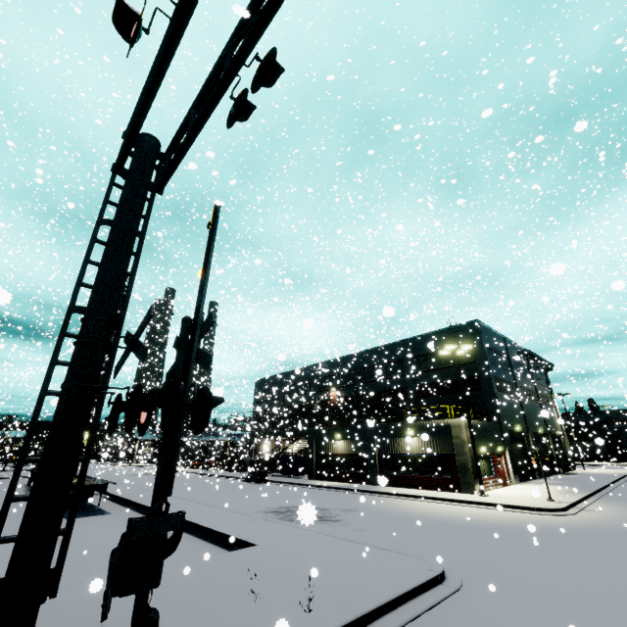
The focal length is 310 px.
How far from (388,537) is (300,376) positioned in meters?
38.7

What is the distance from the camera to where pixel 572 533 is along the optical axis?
12383 millimetres

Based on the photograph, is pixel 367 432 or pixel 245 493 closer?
pixel 245 493

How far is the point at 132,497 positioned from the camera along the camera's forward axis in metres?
21.2

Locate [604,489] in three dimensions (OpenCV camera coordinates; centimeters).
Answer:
(2262, 1365, 2433)

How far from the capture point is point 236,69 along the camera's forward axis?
179 inches

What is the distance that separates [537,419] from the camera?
1451 inches

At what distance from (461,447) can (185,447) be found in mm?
68071

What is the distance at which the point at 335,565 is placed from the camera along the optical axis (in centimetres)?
841

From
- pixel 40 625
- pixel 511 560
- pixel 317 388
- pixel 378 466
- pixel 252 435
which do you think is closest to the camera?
pixel 40 625

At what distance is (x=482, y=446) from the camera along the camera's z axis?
965 inches

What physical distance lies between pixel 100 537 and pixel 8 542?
40.3 feet

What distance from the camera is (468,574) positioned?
27.8 feet

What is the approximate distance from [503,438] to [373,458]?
1158cm

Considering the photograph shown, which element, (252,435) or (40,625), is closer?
(40,625)

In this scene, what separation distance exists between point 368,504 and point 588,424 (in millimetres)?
80007

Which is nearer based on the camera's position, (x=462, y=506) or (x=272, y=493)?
(x=462, y=506)

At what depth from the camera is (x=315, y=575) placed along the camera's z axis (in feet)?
21.0

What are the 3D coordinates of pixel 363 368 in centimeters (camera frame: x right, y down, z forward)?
(665, 729, 4131)

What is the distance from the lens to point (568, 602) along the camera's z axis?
6906 mm

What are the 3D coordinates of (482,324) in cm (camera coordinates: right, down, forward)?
(1801, 120, 3341)

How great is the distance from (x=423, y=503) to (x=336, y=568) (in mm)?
13906

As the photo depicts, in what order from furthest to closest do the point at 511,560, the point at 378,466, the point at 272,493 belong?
1. the point at 378,466
2. the point at 272,493
3. the point at 511,560
